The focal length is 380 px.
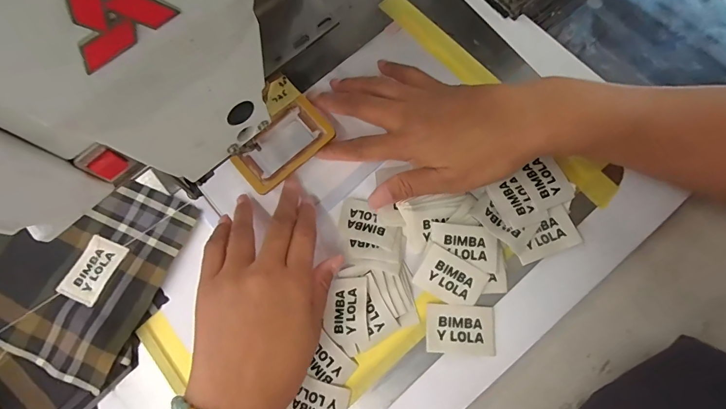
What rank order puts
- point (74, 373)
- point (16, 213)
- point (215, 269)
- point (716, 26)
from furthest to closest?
1. point (716, 26)
2. point (74, 373)
3. point (215, 269)
4. point (16, 213)

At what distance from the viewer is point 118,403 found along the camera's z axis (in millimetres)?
288

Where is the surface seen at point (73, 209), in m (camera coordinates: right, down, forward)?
(-0.144, 0.003, 0.191)

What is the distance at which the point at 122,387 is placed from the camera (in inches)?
11.48

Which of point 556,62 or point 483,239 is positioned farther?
point 556,62

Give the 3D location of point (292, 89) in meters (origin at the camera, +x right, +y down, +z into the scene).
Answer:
(-0.059, -0.097, 0.324)

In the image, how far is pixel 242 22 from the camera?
0.170m

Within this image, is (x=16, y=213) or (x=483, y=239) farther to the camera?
(x=483, y=239)

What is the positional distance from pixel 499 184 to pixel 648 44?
0.193 m

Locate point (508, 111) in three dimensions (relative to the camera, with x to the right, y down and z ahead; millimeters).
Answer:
(97, -62, 256)

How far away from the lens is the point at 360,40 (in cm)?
35.9

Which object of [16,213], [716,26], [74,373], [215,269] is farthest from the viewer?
[716,26]

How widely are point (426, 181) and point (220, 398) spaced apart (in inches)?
7.31

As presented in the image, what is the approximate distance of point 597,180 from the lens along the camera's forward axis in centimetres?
30.6

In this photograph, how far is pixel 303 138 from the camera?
34.0 centimetres

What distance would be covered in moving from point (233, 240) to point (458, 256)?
16.3cm

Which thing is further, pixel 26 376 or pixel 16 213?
pixel 26 376

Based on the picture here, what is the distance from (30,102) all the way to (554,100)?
0.881ft

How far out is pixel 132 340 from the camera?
0.293 m

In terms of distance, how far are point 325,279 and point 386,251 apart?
0.167 ft

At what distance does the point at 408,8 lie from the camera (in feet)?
1.183

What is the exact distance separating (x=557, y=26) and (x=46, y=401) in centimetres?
51.5

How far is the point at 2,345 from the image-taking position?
0.289m
